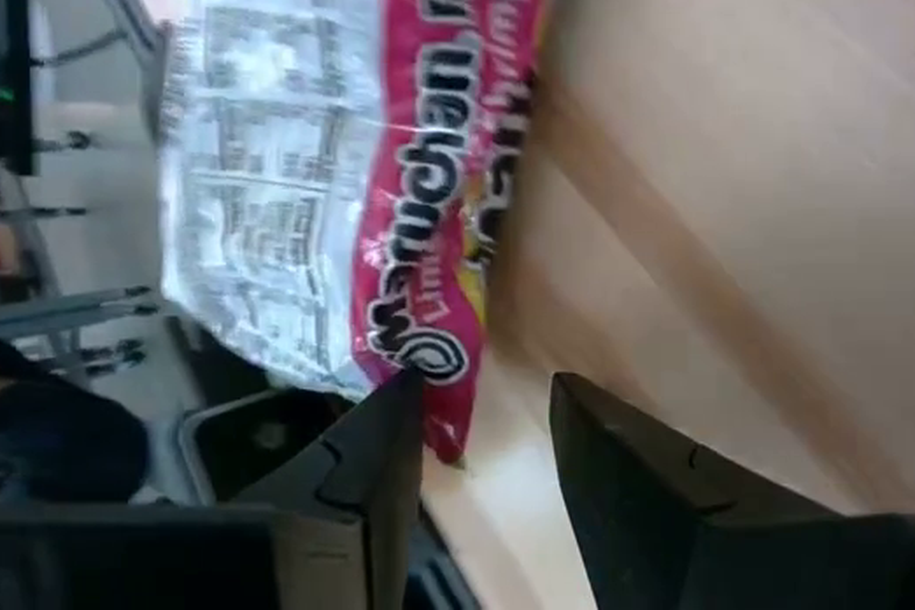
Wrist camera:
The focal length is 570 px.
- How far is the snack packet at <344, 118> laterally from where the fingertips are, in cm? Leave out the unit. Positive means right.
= -2.6
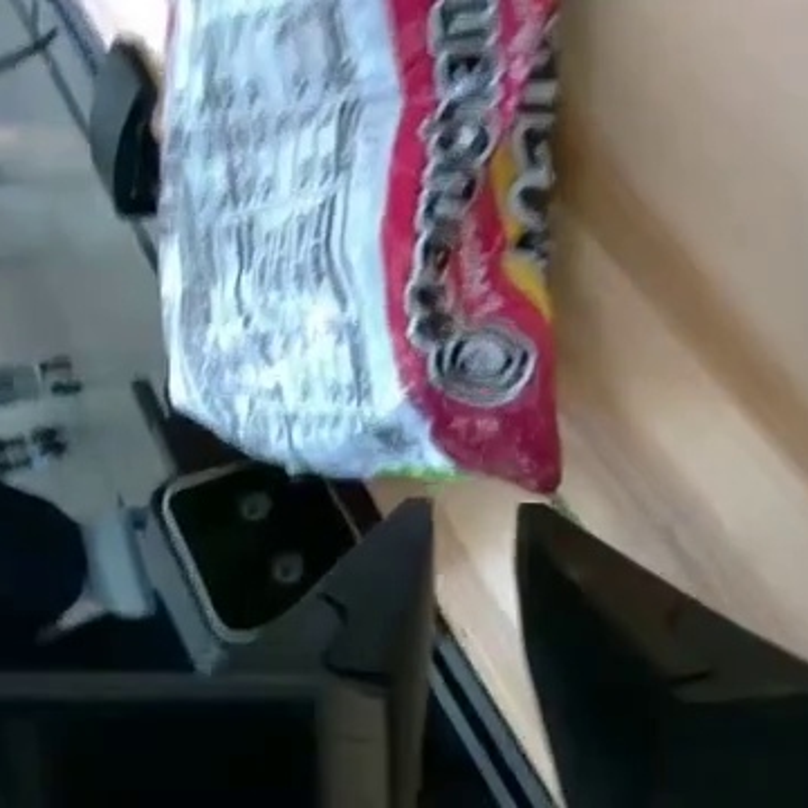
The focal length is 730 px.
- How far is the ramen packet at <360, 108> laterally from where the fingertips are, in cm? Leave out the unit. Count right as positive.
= -1.8
